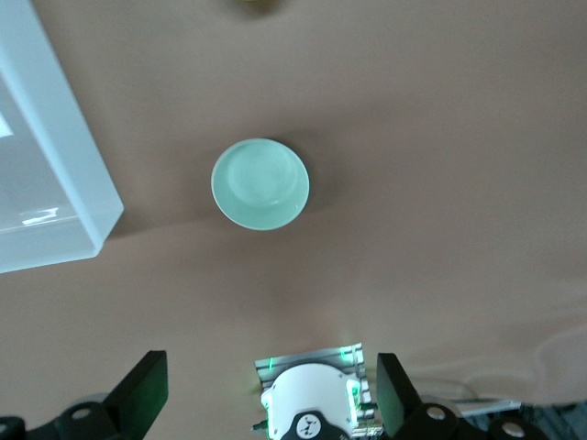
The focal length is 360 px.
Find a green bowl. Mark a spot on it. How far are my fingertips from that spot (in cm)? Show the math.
Where the fingertips would meet: pixel (274, 358), depth ≈ 16.4 cm
Green bowl: pixel (260, 178), depth ≈ 47.6 cm
Ahead = object depth − fingertip depth = 47.6 − 16.4 = 31.2 cm
Right of the fingertips ≈ -3.8 cm
Down from the fingertips ≈ -12.3 cm
Straight-line distance = √(ahead² + right² + down²) = √(31.2² + (-3.8)² + (-12.3)²) = 33.8 cm
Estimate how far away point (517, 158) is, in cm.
47.7
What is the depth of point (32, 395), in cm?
66.0
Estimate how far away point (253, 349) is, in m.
0.628
